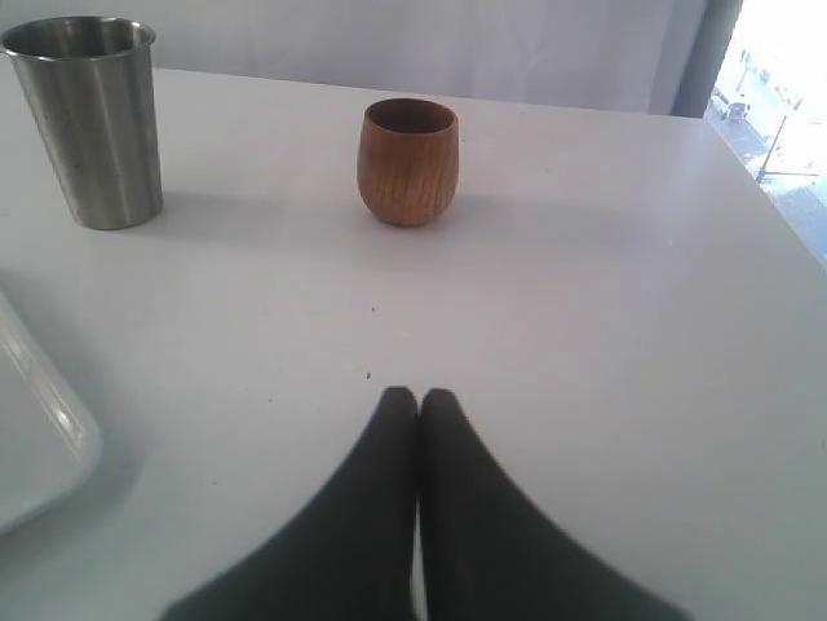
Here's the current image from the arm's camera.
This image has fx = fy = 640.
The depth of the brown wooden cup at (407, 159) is 44 cm.
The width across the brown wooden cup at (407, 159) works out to 7 cm.
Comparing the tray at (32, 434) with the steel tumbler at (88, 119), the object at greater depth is the steel tumbler.
